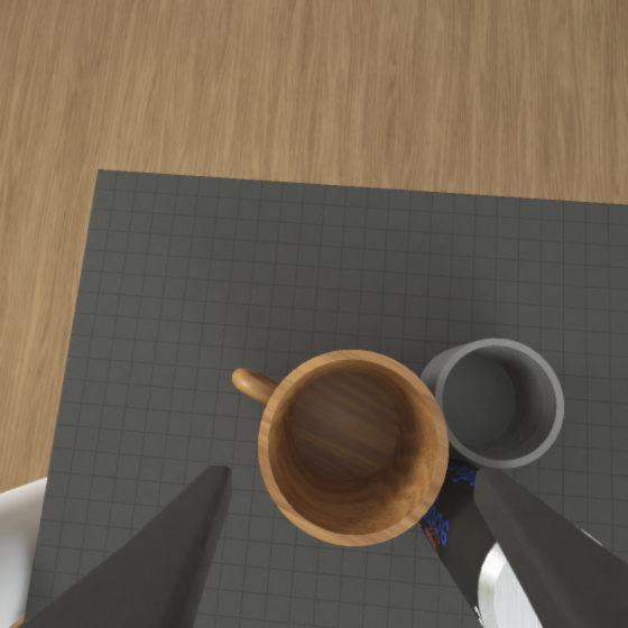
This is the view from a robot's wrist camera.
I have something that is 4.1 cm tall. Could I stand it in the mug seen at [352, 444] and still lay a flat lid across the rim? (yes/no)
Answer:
yes
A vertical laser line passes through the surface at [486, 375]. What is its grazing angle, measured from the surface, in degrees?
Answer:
90°
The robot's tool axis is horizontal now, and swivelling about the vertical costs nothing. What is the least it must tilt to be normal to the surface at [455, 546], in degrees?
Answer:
0°
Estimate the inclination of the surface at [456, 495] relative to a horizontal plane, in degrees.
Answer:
90°
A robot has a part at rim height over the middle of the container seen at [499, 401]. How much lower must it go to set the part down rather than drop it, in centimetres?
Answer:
5.0 cm
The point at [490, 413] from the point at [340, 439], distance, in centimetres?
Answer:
10.1 cm
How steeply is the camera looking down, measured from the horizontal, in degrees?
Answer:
81°
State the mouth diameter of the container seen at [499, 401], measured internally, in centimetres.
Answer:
6.3 cm
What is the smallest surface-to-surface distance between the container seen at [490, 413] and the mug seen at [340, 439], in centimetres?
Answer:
0.7 cm
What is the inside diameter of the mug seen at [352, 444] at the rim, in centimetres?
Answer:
7.9 cm
